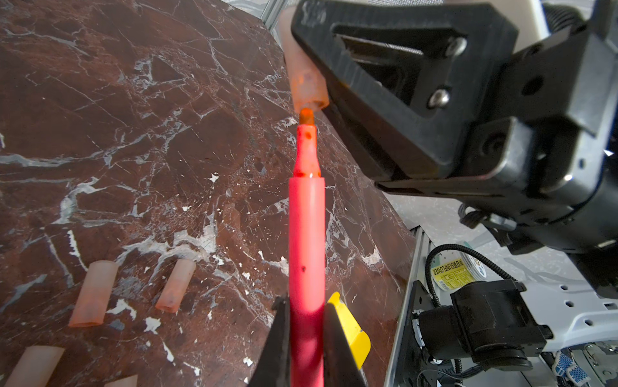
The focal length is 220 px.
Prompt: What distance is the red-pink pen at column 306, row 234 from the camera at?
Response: ~7.7 cm.

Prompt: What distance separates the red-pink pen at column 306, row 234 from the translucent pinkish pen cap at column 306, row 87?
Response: ~5.4 cm.

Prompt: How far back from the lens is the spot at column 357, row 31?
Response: ~8.6 cm.

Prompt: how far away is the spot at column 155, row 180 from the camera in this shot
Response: ~21.0 cm.

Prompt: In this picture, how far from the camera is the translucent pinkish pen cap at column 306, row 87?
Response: ~8.7 cm.

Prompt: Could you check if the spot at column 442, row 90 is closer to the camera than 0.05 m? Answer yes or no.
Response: No.

